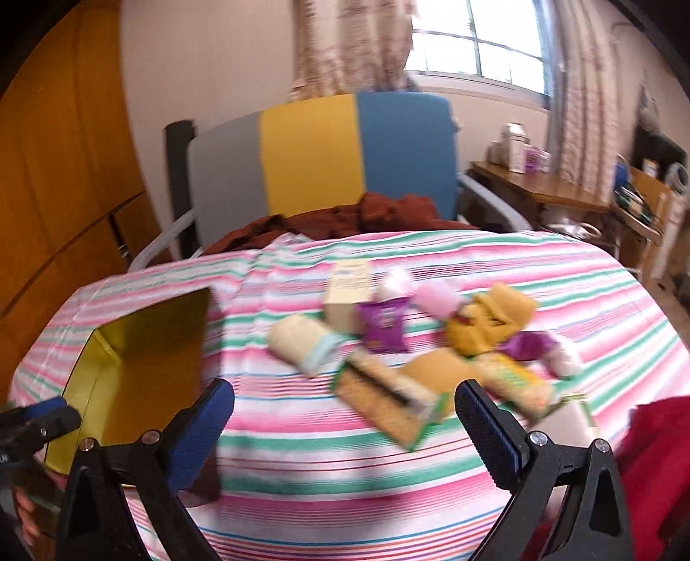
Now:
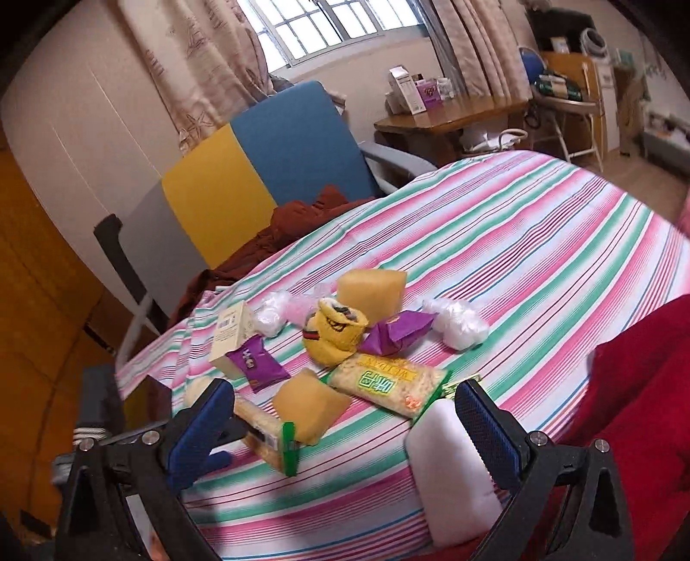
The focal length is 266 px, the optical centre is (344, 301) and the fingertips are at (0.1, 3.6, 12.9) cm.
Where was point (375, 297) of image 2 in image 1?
[518, 311]
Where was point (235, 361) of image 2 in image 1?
[363, 314]
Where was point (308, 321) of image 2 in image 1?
[466, 306]
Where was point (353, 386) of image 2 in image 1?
[493, 376]
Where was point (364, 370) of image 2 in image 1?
[503, 366]
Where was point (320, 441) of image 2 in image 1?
[448, 420]
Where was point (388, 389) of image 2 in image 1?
[523, 387]
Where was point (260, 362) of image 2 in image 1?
[398, 325]
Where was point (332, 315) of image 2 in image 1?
[496, 310]
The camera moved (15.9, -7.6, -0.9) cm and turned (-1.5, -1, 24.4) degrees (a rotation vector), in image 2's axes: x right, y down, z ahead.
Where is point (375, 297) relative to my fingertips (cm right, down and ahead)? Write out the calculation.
In image 1: (518, 311)
Lens distortion: too large to triangulate
Estimated depth ≈ 26.8 cm
Right of the camera = (x - centre x) × depth / focal length = (375 - 344) × 26.8 / 266 = 3.1 cm
Down from the camera = (y - centre y) × depth / focal length = (297 - 301) × 26.8 / 266 = -0.4 cm
From the fingertips = (right, down, depth) - fingertips = (3.1, -0.4, 26.8) - (0.1, 3.6, 12.9) = (3.0, -4.0, 13.9) cm
If I closed now, would that point be between the fingertips? no
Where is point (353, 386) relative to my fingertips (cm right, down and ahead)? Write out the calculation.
In image 1: (493, 376)
Lens distortion: too large to triangulate
Estimated depth ≈ 23.6 cm
Right of the camera ≈ 0.9 cm
Down from the camera ≈ 7.7 cm
From the fingertips = (right, down, depth) - fingertips = (0.9, 7.7, 23.6) - (0.1, 3.6, 12.9) = (0.8, 4.1, 10.7) cm
If I closed now, would that point be between the fingertips? no
